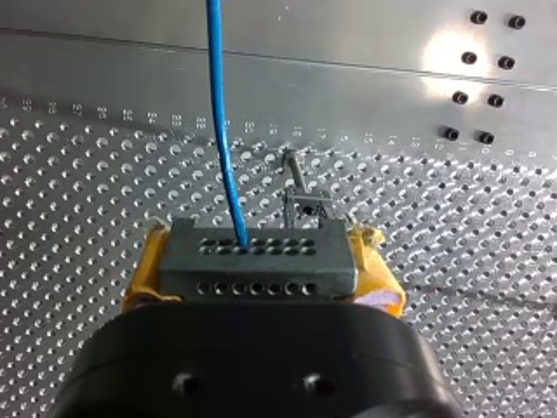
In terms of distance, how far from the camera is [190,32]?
419mm

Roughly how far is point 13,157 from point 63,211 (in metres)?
0.063

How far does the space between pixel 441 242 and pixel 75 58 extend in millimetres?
361

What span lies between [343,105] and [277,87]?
0.058 meters

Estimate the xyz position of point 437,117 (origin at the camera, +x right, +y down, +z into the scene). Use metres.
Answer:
(0.136, -0.078, 0.458)

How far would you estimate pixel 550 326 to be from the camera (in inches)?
21.14

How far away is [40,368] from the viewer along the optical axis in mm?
507

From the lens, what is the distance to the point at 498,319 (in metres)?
0.532

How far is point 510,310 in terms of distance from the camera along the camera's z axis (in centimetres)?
52.8

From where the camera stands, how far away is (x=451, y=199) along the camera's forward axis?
0.484 m

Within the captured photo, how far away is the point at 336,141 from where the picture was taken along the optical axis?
0.461 metres

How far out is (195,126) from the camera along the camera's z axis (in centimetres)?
45.0

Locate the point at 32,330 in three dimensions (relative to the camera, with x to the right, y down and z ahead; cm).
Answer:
(-23.1, 11.4, 48.3)

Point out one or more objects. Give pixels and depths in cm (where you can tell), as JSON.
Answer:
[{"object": "post", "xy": [298, 175], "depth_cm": 44.1}, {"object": "connector", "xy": [255, 262]}, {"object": "blue cable", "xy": [221, 131]}]
